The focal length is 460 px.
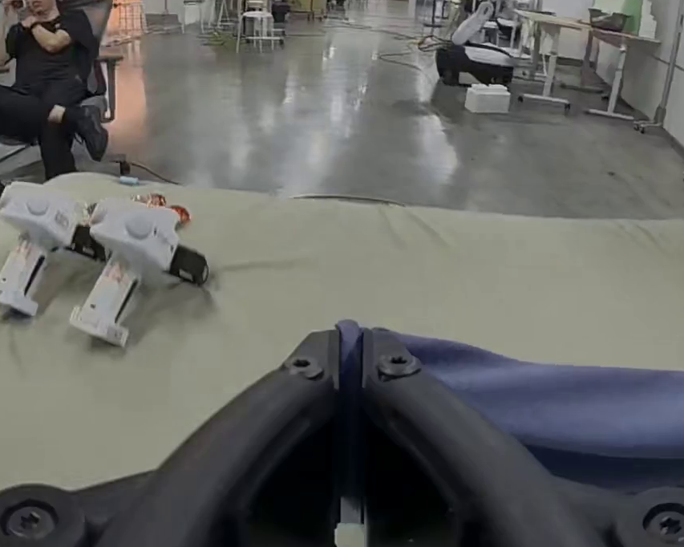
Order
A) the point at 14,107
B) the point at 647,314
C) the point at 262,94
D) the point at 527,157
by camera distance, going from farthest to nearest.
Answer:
the point at 262,94, the point at 527,157, the point at 14,107, the point at 647,314

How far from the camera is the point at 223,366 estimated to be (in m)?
0.59

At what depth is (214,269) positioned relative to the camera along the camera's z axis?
751mm

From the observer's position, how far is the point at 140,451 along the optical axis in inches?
18.51

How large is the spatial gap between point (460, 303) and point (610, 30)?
343.1 cm

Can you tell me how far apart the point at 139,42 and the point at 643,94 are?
5696 millimetres

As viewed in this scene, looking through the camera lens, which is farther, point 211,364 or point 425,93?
point 425,93

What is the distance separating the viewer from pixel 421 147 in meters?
2.54

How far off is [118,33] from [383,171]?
17.313 feet

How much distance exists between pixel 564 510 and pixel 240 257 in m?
0.76

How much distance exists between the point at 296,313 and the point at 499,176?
6.171 ft

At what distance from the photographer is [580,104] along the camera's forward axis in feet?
11.24

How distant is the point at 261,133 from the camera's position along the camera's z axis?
2.61 metres

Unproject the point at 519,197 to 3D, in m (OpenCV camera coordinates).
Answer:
(0.848, -0.332, 2.054)

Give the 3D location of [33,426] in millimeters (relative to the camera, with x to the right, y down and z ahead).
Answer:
(-362, 211, 463)

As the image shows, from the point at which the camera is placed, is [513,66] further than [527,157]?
Yes

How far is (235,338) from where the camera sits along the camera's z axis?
631 millimetres

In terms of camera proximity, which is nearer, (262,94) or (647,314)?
(647,314)

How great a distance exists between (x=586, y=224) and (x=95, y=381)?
0.95 m

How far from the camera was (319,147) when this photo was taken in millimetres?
2451

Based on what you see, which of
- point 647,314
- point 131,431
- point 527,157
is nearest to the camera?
point 131,431

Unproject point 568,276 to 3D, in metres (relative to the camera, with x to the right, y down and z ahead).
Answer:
(0.404, 0.024, 0.763)

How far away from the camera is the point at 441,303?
2.325 ft
